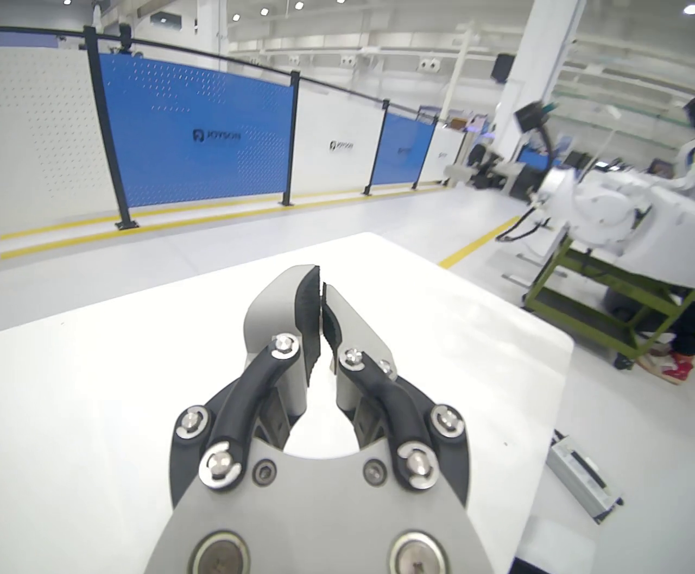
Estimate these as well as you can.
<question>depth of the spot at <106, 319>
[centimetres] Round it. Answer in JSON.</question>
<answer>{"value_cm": 37}</answer>
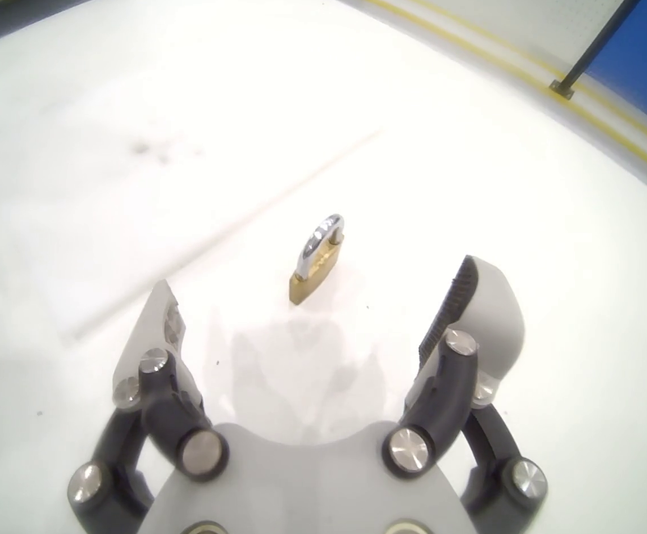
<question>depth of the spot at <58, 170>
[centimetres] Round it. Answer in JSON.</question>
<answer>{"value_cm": 21}</answer>
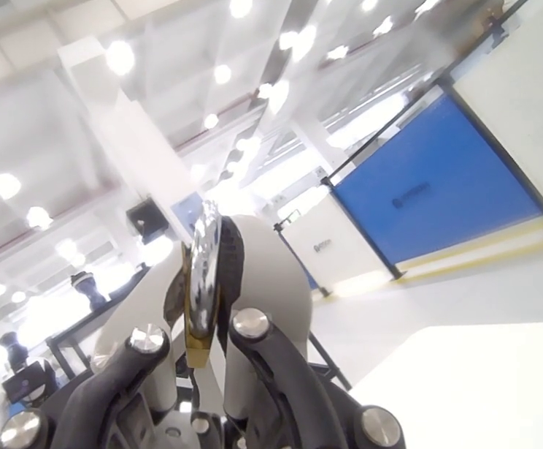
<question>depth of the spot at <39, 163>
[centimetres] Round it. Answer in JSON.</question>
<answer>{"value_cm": 409}</answer>
